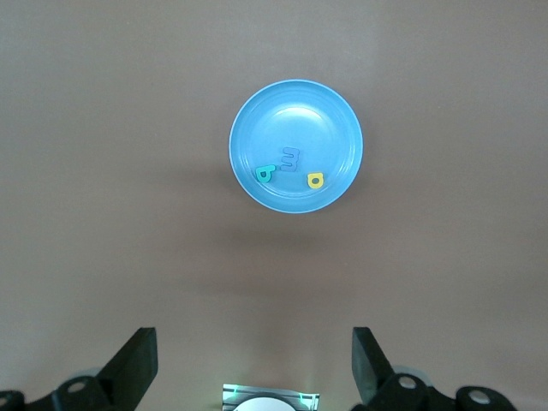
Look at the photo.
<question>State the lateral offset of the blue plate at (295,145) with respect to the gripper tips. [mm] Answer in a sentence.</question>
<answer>Seen from the wrist camera, the blue plate at (295,145) is offset from the fingertips by 39 mm to the right.</answer>
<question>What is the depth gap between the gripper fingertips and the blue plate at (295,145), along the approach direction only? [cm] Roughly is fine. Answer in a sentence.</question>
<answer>Looking down the gripper's axis, the fingertips are behind the blue plate at (295,145) by 36 cm.</answer>
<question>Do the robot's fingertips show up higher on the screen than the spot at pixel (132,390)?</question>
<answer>Yes.</answer>
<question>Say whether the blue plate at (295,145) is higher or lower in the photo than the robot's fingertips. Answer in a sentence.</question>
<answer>The blue plate at (295,145) is higher in the photo.</answer>
